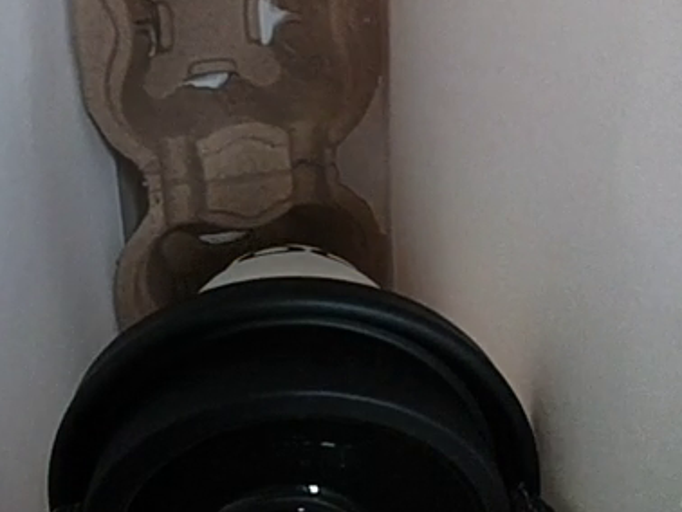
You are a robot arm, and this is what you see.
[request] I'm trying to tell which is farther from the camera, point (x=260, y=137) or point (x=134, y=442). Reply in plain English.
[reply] Point (x=260, y=137) sits farther back.
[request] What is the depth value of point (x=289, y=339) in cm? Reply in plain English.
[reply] Roughly 8.6cm.
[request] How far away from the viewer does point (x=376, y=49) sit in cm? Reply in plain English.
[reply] Somewhere near 18.8cm.
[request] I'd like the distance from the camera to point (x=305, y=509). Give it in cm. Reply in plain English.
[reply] 7.7cm, roughly.
